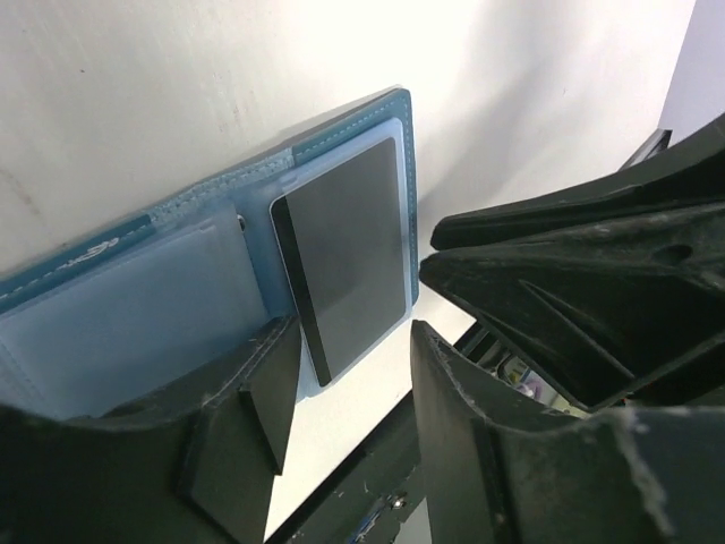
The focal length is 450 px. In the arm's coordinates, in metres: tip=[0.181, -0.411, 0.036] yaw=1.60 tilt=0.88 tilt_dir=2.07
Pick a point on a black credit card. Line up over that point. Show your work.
Black credit card: pixel (346, 255)
Spot straight below the gripper: (319, 304)
Gap right in the picture ≈ 0.013 m
Gap up in the picture ≈ 0.015 m
Picture right, in the arm's axes = (cos(yaw), sin(yaw)) = (cos(1.60), sin(1.60)) = (-0.029, 1.000)
Picture up, in the arm's axes = (-sin(yaw), cos(yaw)) = (-1.000, -0.029)
Move = gap right × picture right + gap up × picture up = 0.013 × (-0.029, 1.000) + 0.015 × (-1.000, -0.029) = (-0.015, 0.013) m
Goal = tip + move = (0.181, -0.411) + (-0.015, 0.013) = (0.166, -0.398) m
Distance to move = √((-0.015)² + 0.013²) = 0.01985 m
Lined up to begin with (within 0.02 m)? 0.01985 < 0.02, so yes
